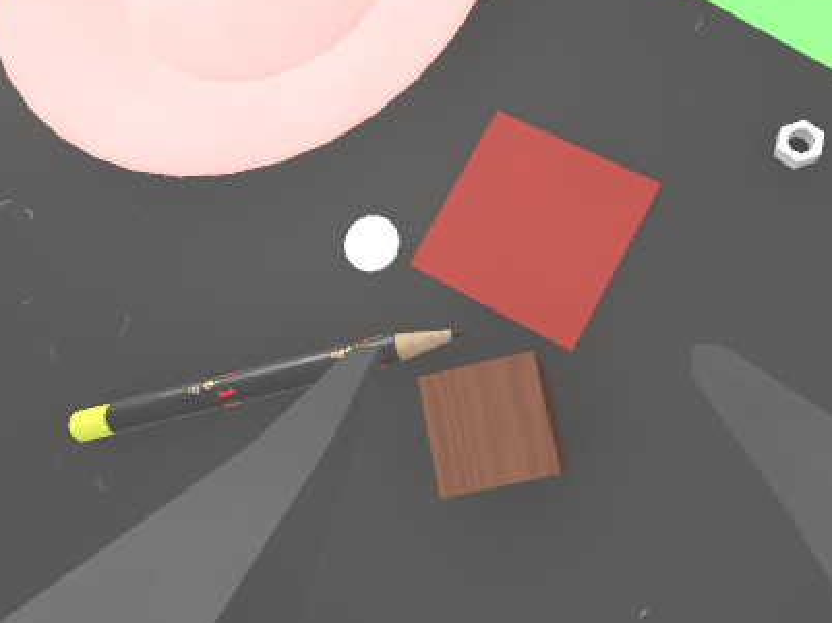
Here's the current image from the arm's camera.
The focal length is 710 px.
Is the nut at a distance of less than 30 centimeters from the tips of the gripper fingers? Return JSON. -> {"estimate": true}
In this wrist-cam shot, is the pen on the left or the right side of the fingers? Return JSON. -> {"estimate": "left"}
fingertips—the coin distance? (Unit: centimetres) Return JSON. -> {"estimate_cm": 12.4}
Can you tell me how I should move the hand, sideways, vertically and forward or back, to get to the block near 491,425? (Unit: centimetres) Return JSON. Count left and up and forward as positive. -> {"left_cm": 0.9, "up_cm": -3.7, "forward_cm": 4.9}
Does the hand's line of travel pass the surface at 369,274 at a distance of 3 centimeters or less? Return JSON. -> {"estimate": false}
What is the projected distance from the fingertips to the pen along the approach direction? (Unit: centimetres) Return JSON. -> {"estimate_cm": 8.9}
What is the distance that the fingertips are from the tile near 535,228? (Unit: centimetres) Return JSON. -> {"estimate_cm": 10.4}
